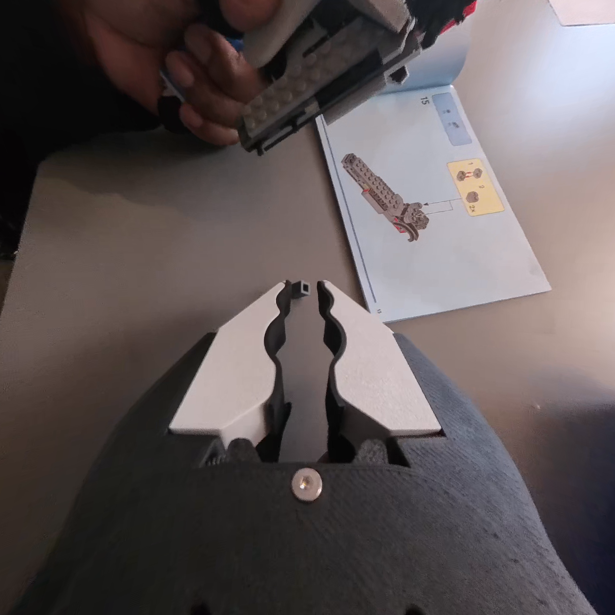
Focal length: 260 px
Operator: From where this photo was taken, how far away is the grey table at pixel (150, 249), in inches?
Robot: 7.2 in
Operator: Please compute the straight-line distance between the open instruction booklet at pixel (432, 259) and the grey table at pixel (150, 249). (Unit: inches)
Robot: 7.8 in
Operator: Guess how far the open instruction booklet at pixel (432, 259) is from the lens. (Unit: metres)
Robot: 0.181 m
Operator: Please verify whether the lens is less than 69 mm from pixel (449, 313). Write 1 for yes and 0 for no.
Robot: 0
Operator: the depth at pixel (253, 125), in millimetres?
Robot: 141 mm
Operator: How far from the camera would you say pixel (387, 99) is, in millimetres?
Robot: 223 mm
